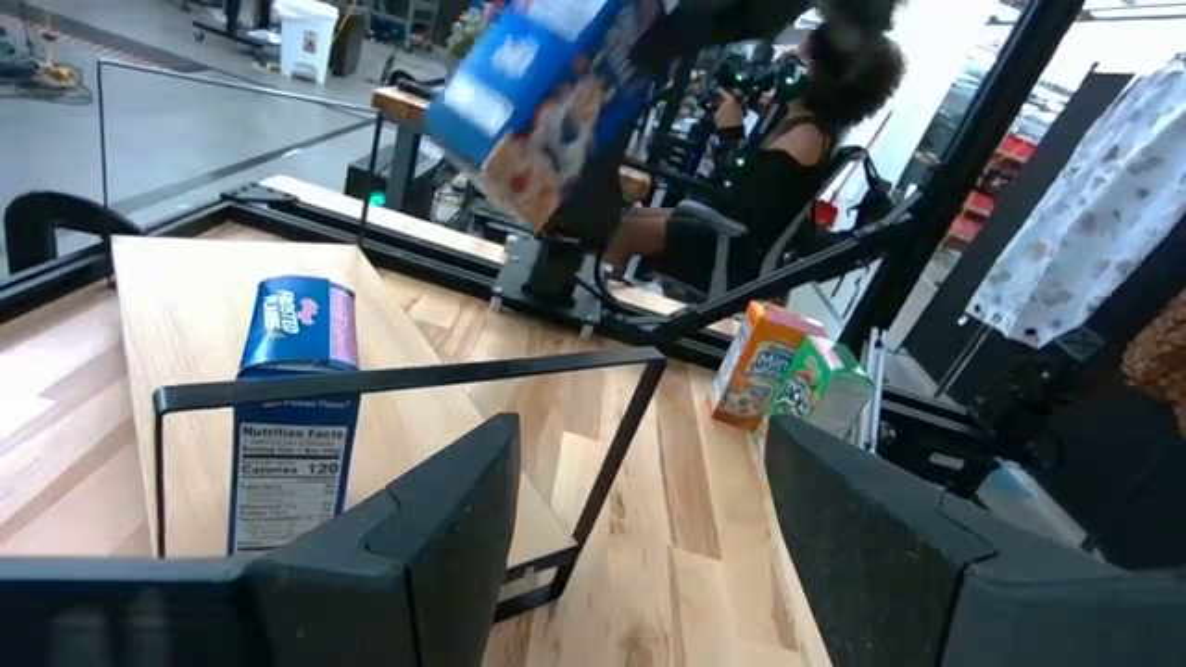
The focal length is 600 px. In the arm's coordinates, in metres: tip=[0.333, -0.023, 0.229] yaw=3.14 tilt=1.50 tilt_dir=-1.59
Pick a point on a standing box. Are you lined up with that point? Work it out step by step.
Standing box: at (288, 436)
Going straight down, the gripper lands: below the picture
Gap right in the picture ≈ -0.102 m
Gap up in the picture ≈ 0.097 m
Picture right, in the arm's axes = (cos(yaw), sin(yaw)) = (cos(3.14), sin(3.14)) = (-1.000, 0.002)
Picture up, in the arm's axes = (-sin(yaw), cos(yaw)) = (-0.002, -1.000)
Move = gap right × picture right + gap up × picture up = -0.102 × (-1.000, 0.002) + 0.097 × (-0.002, -1.000) = (0.102, -0.097) m
Target = tip + move = (0.333, -0.023) + (0.102, -0.097) = (0.435, -0.120) m
Distance to move = √(0.102² + (-0.097)²) = 0.141 m
Lined up (within 0.02 m)? 0.141 ≥ 0.02, so no
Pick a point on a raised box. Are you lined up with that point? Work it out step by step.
Raised box: at (538, 93)
Going straight down, the gripper lands: below the picture
Gap right in the picture ≈ -0.051 m
Gap up in the picture ≈ 0.202 m
Picture right, in the arm's axes = (cos(yaw), sin(yaw)) = (cos(3.14), sin(3.14)) = (-1.000, 0.002)
Picture up, in the arm's axes = (-sin(yaw), cos(yaw)) = (-0.002, -1.000)
Move = gap right × picture right + gap up × picture up = -0.051 × (-1.000, 0.002) + 0.202 × (-0.002, -1.000) = (0.051, -0.202) m
Target = tip + move = (0.333, -0.023) + (0.051, -0.202) = (0.384, -0.225) m
Distance to move = √(0.051² + (-0.202)²) = 0.208 m
Lined up (within 0.02 m)? 0.208 ≥ 0.02, so no
